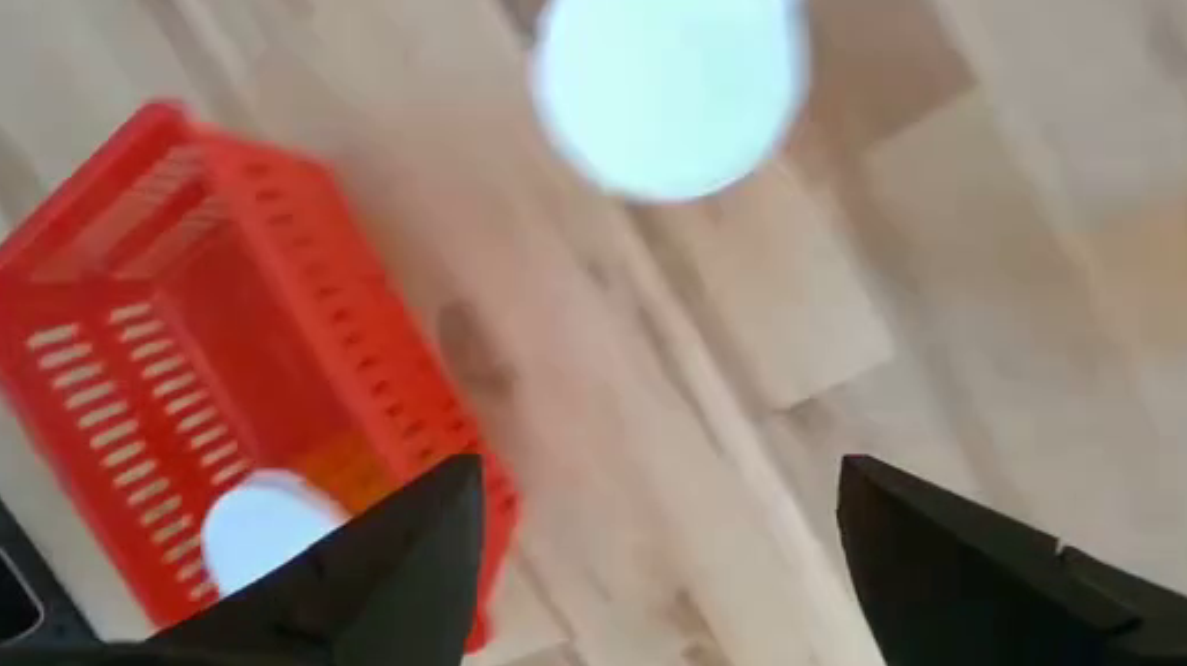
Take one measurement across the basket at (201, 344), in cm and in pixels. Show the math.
Actual size ~ 11.2 cm
Opposite edges: (79, 506), (398, 300)
Size in the image = sqrt((398 - 79)**2 + (506 - 300)**2) = 380 px
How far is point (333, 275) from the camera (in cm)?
19.9
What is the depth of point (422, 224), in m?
0.223
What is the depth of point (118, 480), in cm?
23.0
